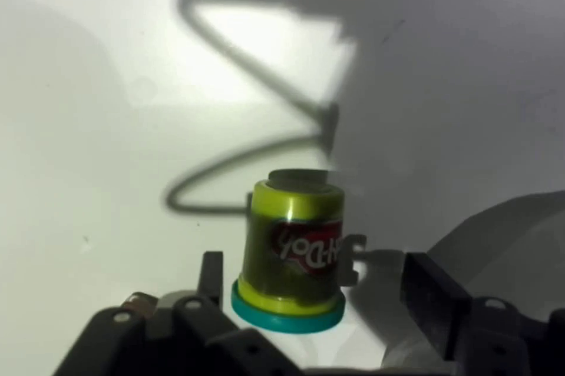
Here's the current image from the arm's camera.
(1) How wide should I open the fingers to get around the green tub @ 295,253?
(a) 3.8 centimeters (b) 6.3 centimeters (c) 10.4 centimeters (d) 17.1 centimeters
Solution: (a)
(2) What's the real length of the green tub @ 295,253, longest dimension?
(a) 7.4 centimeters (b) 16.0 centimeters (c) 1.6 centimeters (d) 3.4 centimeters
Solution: (a)
